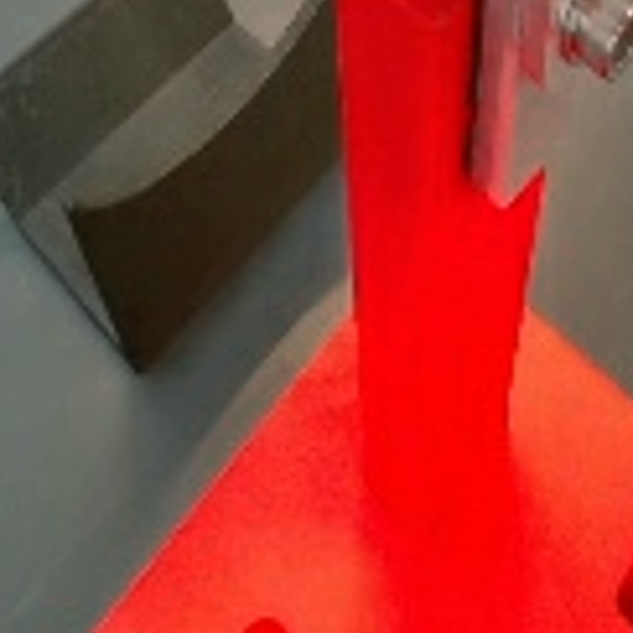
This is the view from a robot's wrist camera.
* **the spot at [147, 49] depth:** 358 millimetres.
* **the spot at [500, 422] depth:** 226 millimetres.
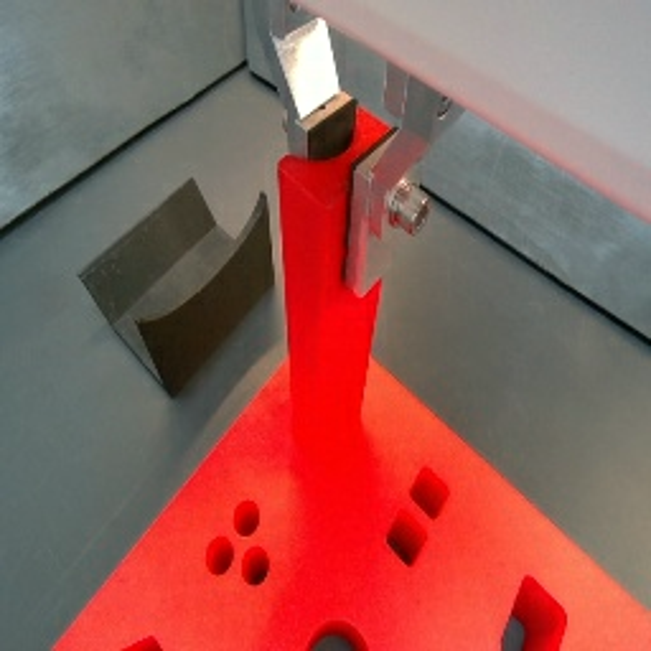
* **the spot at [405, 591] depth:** 205 millimetres.
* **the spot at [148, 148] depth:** 443 millimetres.
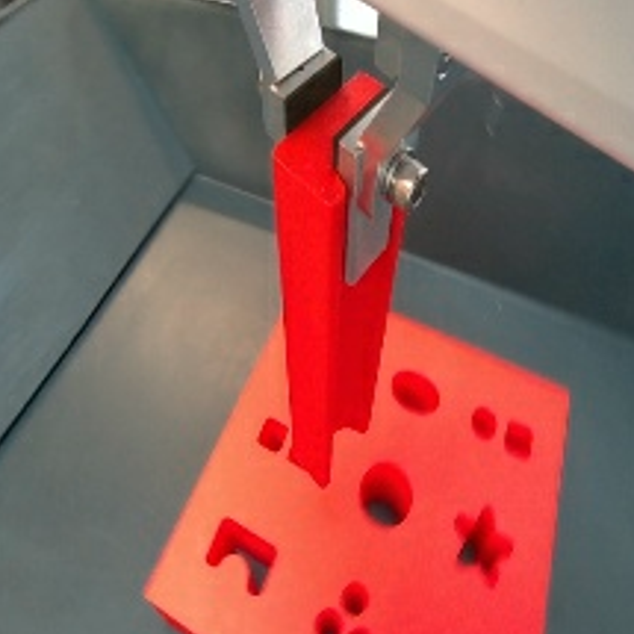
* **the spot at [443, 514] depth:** 306 millimetres.
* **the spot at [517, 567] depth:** 290 millimetres.
